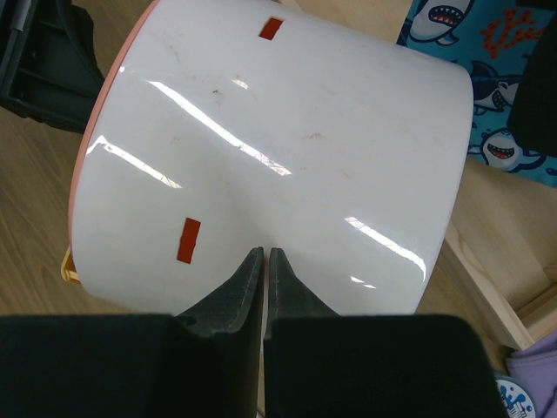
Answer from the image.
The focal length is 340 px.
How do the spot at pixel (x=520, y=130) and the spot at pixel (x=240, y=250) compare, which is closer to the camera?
the spot at pixel (x=240, y=250)
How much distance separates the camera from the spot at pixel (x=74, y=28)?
approximately 24.4 centimeters
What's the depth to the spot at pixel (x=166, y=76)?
approximately 15.5 centimeters
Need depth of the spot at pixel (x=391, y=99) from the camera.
approximately 15.8 centimeters
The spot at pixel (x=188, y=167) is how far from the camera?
approximately 15.3 centimeters
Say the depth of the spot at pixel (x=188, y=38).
approximately 16.0 centimeters
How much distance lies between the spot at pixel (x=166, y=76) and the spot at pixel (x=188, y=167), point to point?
approximately 4.3 centimeters
